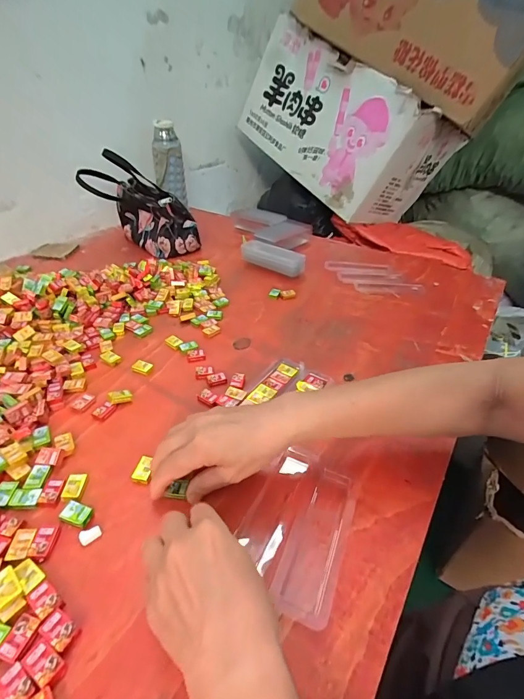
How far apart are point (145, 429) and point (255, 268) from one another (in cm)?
42.9

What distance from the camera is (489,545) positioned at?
2.297 feet

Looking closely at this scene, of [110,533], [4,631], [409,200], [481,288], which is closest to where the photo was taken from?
[4,631]

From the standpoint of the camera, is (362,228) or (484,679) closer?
(484,679)

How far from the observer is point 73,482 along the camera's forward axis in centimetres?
34.9

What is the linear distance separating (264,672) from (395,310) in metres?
0.55

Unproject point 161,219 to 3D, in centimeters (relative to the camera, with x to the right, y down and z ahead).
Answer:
(-20.9, -27.0, 74.8)

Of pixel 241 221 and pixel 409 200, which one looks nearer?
pixel 241 221

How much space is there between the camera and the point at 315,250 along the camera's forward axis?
32.07 inches

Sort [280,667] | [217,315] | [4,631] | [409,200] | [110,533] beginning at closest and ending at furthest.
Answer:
[280,667], [4,631], [110,533], [217,315], [409,200]

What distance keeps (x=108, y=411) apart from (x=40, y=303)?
25.0cm

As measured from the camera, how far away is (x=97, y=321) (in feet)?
1.83

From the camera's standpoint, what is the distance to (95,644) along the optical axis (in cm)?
25.7

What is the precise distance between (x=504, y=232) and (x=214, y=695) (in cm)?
138.7

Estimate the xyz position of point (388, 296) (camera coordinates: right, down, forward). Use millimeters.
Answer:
(232, -97, 658)

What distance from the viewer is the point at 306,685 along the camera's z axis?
24.3 cm

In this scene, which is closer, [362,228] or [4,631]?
[4,631]

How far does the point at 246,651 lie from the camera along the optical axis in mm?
191

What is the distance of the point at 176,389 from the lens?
0.46 metres

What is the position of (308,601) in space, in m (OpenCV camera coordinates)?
(0.035, 0.194, 0.276)

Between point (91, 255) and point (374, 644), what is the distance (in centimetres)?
82.4

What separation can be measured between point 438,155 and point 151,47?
0.76m

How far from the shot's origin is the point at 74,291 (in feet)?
1.95
